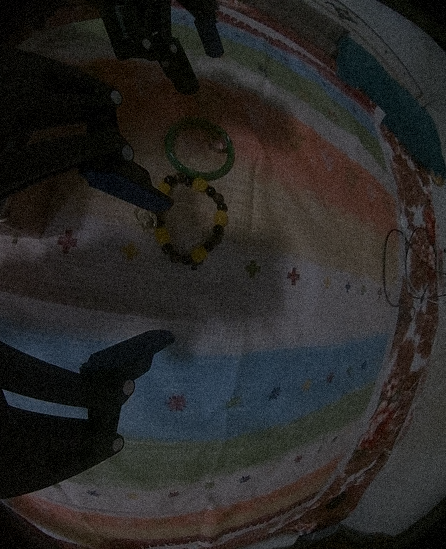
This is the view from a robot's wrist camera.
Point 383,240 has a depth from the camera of 12.5 inches.
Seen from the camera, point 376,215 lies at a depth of 12.2 inches.
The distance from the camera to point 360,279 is 11.1 inches.
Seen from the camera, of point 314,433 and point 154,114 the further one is point 314,433.
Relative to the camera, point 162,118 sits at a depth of 6.4 inches.
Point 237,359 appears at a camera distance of 7.6 inches.
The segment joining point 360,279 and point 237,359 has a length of 9.3 inches.
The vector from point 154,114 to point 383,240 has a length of 16.6 inches.
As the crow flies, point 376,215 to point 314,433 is 16.2 inches.
